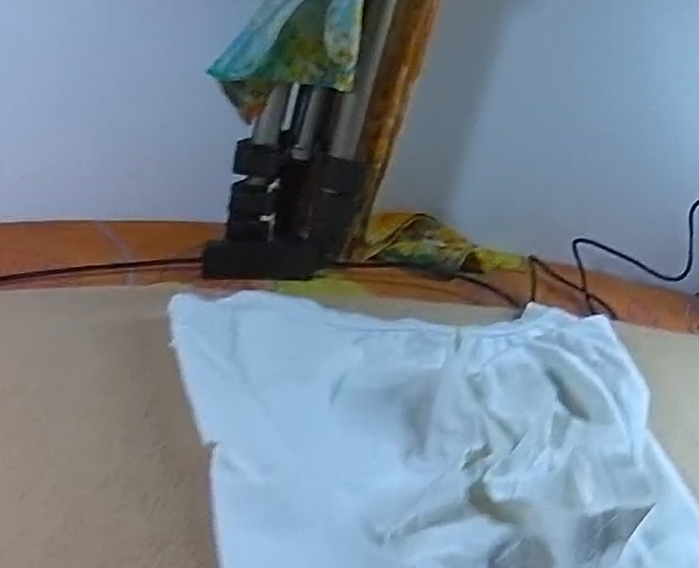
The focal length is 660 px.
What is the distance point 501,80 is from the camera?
0.413 meters

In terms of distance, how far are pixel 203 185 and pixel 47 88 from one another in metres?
0.119

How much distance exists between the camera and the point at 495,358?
339 millimetres

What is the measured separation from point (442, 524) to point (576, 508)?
0.187 ft

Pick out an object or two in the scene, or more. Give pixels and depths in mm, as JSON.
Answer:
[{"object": "white garment", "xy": [459, 553], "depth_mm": 220}, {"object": "folded tripod", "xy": [319, 101], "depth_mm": 352}]

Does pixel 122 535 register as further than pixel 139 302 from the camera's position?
No

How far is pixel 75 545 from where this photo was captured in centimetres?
20.0

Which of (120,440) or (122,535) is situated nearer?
(122,535)

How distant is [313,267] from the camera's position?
391 mm

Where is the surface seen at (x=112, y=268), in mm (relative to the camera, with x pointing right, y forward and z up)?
(-133, 359, 13)

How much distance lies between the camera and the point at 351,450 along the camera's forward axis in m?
0.255

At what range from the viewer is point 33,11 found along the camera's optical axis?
0.336 meters

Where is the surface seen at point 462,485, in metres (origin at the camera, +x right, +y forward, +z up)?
(0.044, 0.248, -0.078)

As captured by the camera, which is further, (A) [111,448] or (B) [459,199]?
(B) [459,199]

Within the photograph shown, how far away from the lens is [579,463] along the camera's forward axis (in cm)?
27.0

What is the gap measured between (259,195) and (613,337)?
0.220 metres

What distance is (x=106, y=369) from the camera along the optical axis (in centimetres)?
28.3

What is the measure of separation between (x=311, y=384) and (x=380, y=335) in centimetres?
6.2
